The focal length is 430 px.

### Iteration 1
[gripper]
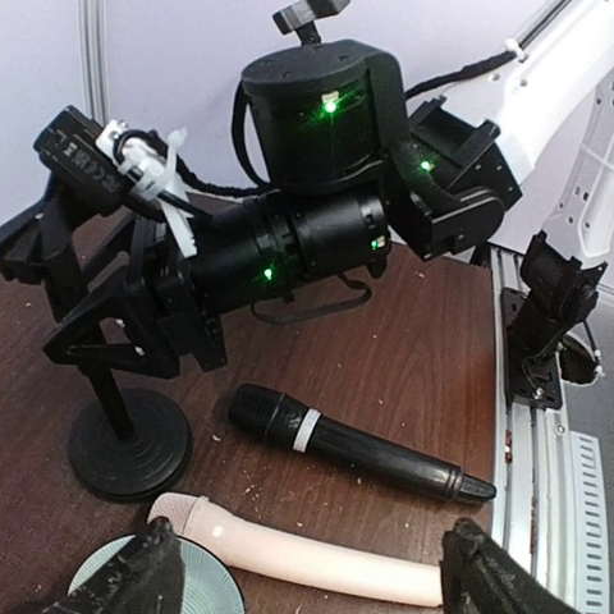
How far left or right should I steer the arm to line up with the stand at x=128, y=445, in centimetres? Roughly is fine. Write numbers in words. Left by fifteen centimetres.
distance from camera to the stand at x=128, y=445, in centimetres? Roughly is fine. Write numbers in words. Thirty-two centimetres.
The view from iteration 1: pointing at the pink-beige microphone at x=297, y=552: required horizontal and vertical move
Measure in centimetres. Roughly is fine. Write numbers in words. Left by one centimetre, down by sixteen centimetres.

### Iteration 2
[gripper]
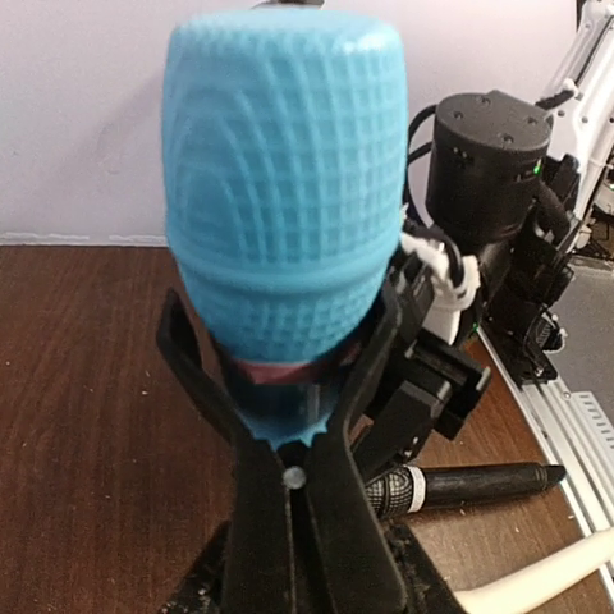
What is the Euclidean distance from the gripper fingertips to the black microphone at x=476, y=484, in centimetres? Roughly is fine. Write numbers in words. Twenty-seven centimetres.

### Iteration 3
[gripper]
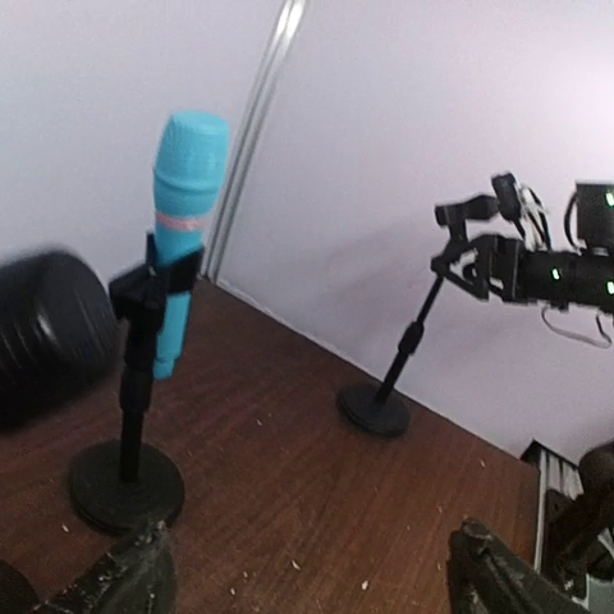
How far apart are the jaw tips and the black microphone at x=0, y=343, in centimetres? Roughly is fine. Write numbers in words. Nine centimetres.
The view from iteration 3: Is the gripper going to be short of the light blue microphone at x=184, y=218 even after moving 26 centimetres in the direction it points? No.

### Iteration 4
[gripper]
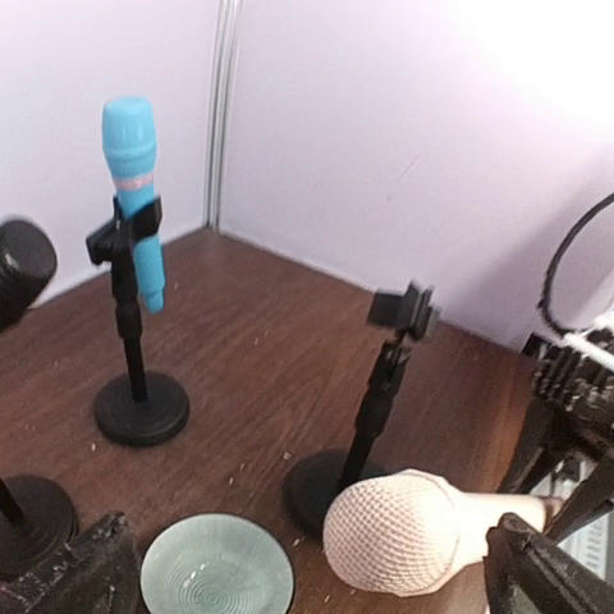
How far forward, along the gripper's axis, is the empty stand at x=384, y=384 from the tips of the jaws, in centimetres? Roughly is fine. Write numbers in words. Twenty centimetres.
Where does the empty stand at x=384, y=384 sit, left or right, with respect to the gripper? Right.
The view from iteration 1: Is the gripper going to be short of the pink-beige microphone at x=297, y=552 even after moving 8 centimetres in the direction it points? Yes.
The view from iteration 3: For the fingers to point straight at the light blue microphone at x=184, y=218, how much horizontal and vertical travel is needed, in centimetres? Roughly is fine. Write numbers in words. Left by eight centimetres, up by four centimetres.
